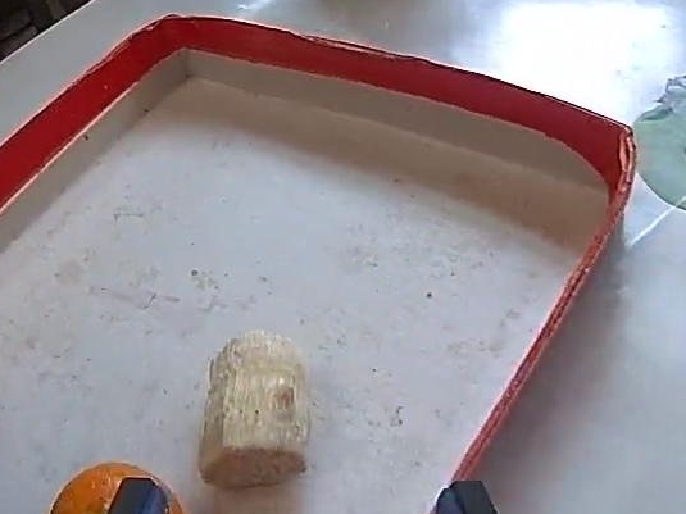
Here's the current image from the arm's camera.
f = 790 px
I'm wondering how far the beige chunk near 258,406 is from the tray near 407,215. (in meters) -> 0.095
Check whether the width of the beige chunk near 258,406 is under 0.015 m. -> No.
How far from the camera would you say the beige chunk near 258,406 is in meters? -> 0.189
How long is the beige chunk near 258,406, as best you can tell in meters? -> 0.040
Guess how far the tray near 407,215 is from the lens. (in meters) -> 0.254
